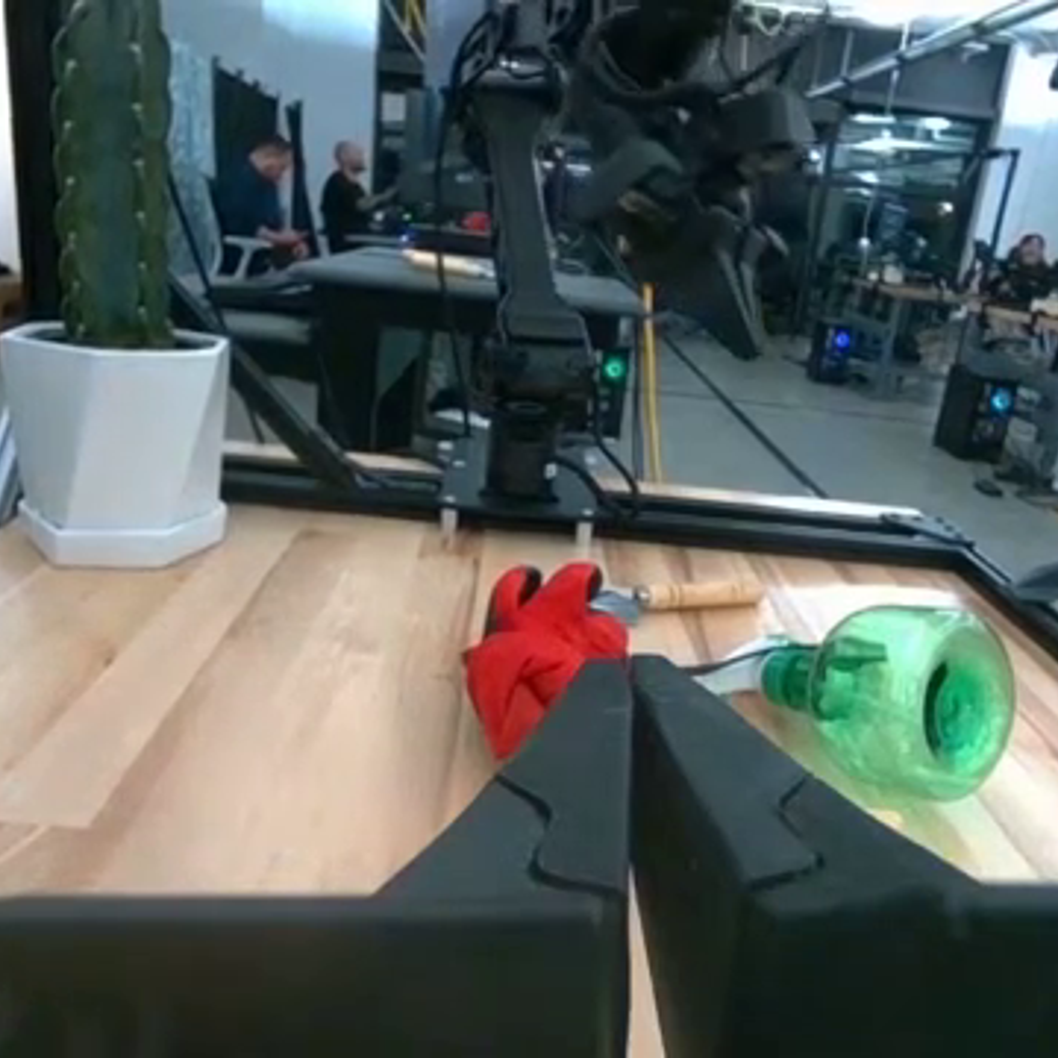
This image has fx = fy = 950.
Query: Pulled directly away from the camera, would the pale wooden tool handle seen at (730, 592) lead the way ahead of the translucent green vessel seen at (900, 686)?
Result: Yes
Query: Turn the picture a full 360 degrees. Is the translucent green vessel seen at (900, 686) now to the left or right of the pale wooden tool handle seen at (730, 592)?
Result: Right
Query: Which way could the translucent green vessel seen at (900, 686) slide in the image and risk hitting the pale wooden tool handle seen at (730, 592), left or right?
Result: Left
